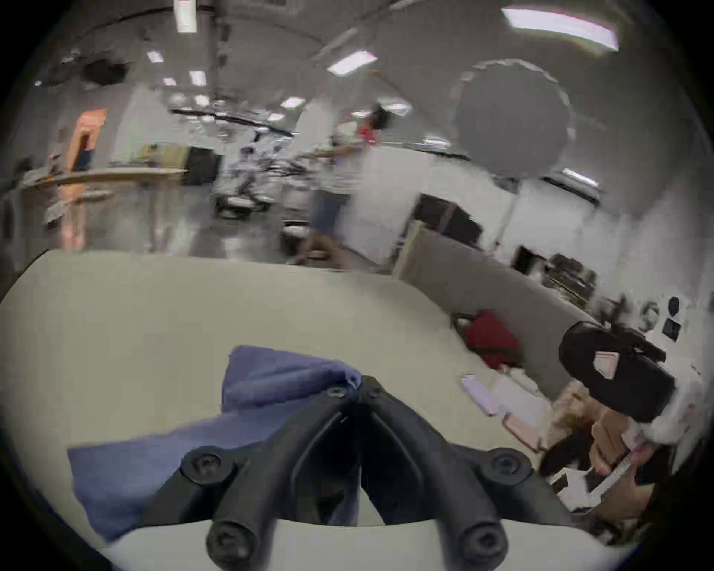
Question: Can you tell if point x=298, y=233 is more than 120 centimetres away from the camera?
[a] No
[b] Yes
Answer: [b]

